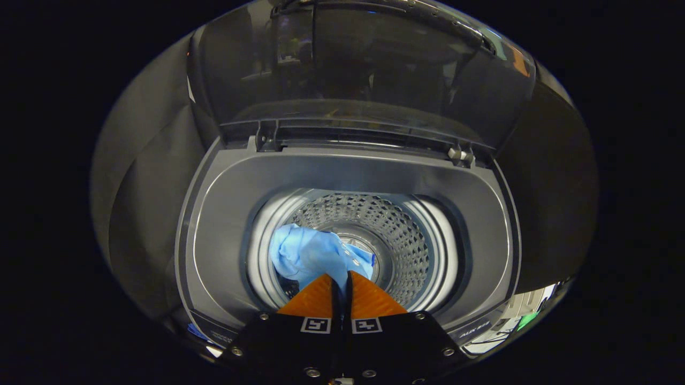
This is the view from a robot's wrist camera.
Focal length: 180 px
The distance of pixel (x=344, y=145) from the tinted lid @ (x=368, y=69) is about 9.4 centimeters.
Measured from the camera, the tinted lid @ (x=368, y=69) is 10.4 centimeters away.
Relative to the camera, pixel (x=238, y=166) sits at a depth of 14.3 centimeters.
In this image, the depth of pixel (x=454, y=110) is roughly 13.2 centimeters.
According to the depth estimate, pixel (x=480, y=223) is 17.4 centimeters from the camera.
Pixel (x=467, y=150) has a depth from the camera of 17.0 centimeters.
